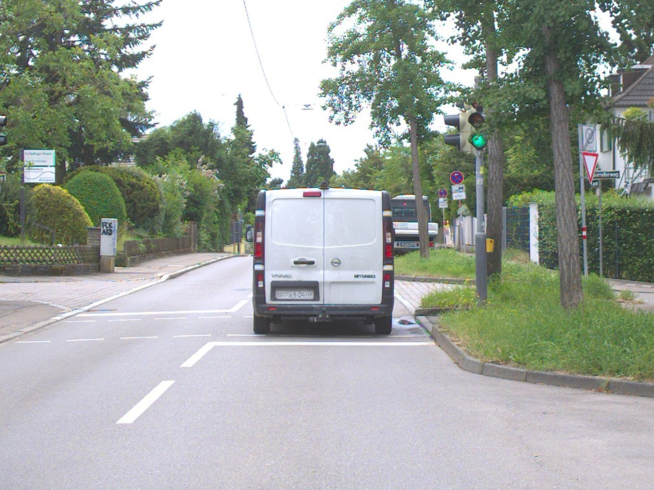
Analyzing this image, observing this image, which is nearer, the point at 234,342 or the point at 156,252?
the point at 234,342

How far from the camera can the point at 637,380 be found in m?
13.8

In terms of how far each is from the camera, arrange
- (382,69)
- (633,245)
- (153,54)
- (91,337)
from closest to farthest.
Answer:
(91,337), (633,245), (382,69), (153,54)

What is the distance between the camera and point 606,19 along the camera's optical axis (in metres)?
17.1

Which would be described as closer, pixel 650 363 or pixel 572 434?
pixel 572 434

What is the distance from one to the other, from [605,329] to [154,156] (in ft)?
190

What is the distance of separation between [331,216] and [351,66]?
25.0 meters

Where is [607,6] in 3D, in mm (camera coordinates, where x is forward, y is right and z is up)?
(16504, 2868, 2423)

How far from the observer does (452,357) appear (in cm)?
1763

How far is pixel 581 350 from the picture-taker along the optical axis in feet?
47.9

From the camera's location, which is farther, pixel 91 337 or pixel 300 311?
pixel 91 337

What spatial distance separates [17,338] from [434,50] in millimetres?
22804

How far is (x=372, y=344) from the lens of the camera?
19884 mm

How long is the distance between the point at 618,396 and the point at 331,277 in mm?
7031

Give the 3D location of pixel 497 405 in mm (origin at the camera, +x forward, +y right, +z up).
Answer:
(13061, 1380, -1292)

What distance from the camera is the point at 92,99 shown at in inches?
2219

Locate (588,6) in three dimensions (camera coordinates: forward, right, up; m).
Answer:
(16.53, 2.68, 2.43)

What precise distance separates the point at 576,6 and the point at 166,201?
42.8 metres

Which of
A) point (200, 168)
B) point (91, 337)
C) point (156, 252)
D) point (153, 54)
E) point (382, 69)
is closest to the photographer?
point (91, 337)

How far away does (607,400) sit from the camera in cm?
1341

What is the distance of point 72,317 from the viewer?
25.7 meters

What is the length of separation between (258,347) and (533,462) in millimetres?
9367

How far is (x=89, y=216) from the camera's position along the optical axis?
47.4 m
